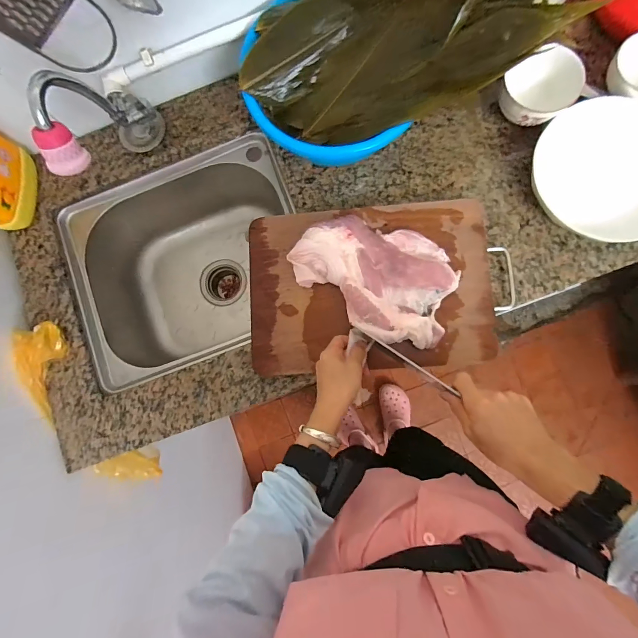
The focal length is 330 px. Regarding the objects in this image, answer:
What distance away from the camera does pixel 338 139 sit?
536 millimetres

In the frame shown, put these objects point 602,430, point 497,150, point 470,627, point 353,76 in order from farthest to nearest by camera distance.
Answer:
point 602,430
point 497,150
point 353,76
point 470,627

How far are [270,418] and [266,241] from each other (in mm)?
888

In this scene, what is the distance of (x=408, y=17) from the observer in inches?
16.90

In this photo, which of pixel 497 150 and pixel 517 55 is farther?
pixel 497 150

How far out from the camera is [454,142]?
0.57m

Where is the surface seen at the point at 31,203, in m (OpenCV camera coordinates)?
(-0.512, -0.206, 0.591)

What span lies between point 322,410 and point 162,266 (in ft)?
1.76

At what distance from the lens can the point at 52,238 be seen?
60.4cm

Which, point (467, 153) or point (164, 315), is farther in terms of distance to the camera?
point (164, 315)

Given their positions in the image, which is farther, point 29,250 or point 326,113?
point 29,250

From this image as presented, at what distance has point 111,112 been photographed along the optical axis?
1.663 feet

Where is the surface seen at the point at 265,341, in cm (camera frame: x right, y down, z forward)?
(-8.4, 3.4, 51.7)

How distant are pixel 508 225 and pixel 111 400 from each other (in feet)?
2.37

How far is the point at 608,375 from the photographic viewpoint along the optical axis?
4.048 feet

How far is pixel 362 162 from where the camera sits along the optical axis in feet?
1.87

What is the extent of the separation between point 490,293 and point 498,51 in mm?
312

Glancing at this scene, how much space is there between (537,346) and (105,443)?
1.41 m

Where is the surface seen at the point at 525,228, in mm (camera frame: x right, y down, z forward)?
(336, -148, 542)

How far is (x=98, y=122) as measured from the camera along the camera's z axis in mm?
634

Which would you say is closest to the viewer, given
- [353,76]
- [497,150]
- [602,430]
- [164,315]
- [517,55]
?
[517,55]

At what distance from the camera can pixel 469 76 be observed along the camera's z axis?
0.44 meters

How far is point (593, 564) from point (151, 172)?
812 mm
